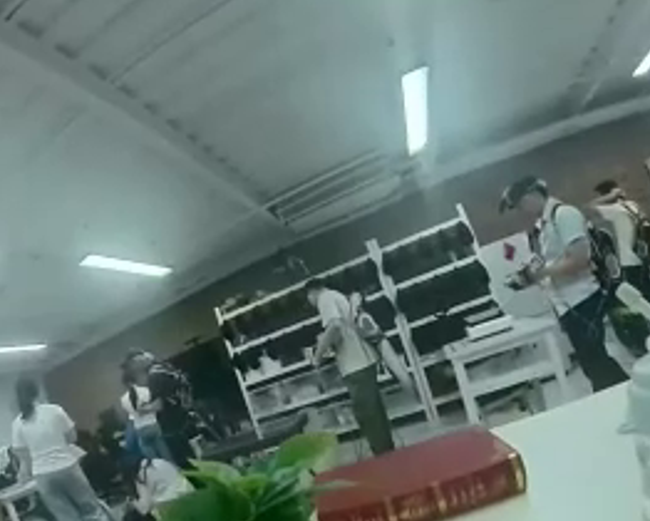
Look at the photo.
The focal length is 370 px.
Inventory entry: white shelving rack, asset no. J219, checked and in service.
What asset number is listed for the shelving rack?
J219

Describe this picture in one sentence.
A tilted view of a busy room shows several people standing near white shelves and tables, with a red book and green leaves in the foreground.

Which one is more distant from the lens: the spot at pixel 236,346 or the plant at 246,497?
spot at pixel 236,346

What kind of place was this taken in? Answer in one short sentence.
It is a large indoor workroom with shelving and tables.

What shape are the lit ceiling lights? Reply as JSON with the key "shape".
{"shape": "rectangular"}

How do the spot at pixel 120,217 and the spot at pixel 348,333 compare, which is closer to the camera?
spot at pixel 348,333

